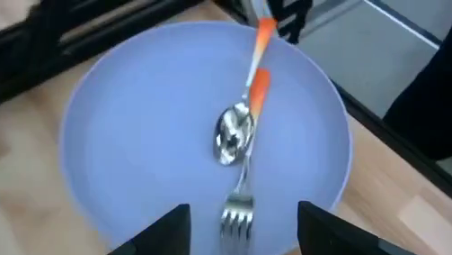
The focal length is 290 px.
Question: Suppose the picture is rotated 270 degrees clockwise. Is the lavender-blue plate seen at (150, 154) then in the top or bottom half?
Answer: Bottom

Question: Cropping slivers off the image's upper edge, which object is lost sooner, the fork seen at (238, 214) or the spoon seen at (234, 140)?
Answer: The spoon

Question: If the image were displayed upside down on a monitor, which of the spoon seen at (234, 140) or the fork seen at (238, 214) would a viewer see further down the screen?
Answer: The spoon

